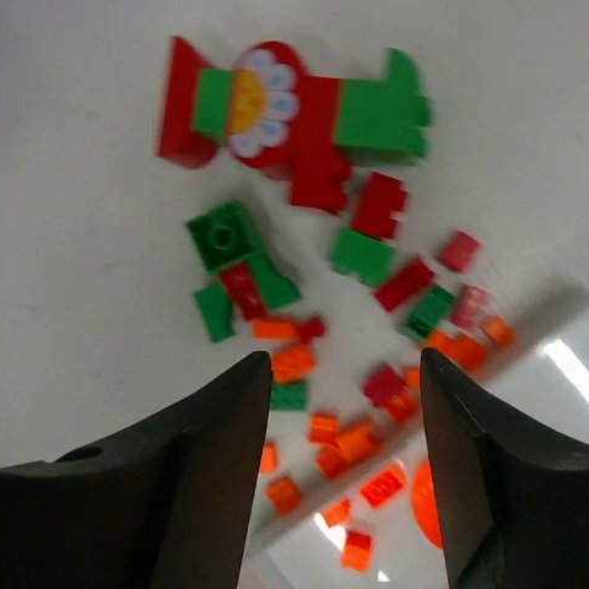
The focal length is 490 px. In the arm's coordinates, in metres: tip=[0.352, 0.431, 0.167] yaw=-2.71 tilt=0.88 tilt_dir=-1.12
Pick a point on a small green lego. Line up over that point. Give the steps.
Small green lego: at (214, 86)
Where the gripper would land: (360, 332)
Offset right in the picture ≈ -0.071 m
Offset up in the picture ≈ 0.128 m
Picture right, in the arm's axes = (cos(yaw), sin(yaw)) = (cos(-2.71), sin(-2.71)) = (-0.908, -0.418)
Picture up, in the arm's axes = (-sin(yaw), cos(yaw)) = (0.418, -0.908)
Move = offset right × picture right + offset up × picture up = -0.071 × (-0.908, -0.418) + 0.128 × (0.418, -0.908) = (0.118, -0.087) m
New position = tip + move = (0.352, 0.431) + (0.118, -0.087) = (0.470, 0.344) m
Length of the move = √(0.118² + (-0.087)²) = 0.147 m
Lined up already (within 0.02 m)? 0.147 ≥ 0.02, so no
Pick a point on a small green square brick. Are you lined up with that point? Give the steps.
Small green square brick: at (290, 398)
Where the gripper would land: (360, 332)
Offset right in the picture ≈ -0.040 m
Offset up in the picture ≈ -0.038 m
Picture right, in the arm's axes = (cos(yaw), sin(yaw)) = (cos(-2.71), sin(-2.71)) = (-0.908, -0.418)
Picture up, in the arm's axes = (-sin(yaw), cos(yaw)) = (0.418, -0.908)
Move = offset right × picture right + offset up × picture up = -0.040 × (-0.908, -0.418) + (-0.038) × (0.418, -0.908) = (0.020, 0.051) m
New position = tip + move = (0.352, 0.431) + (0.020, 0.051) = (0.372, 0.482) m
Length of the move = √(0.020² + 0.051²) = 0.055 m
Lined up (within 0.02 m)? 0.055 ≥ 0.02, so no
